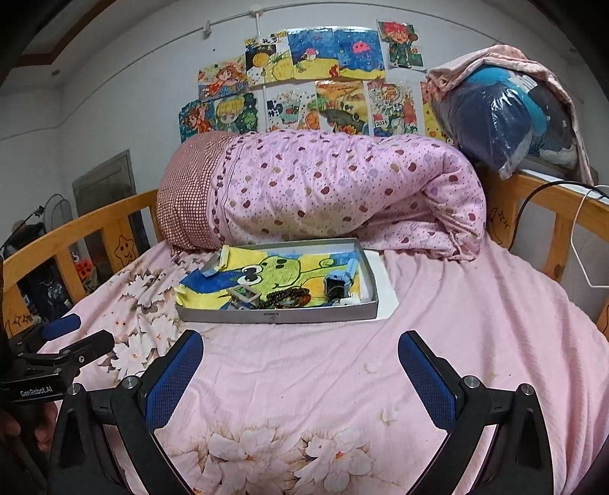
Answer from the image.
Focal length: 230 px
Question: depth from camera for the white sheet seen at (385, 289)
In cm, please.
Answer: 40.8

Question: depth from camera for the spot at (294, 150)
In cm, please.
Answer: 55.9

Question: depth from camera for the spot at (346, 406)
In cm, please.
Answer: 21.5

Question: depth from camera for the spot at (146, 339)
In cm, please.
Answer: 31.0

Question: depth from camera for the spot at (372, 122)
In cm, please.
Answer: 102.4

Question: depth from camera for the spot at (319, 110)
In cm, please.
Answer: 102.4

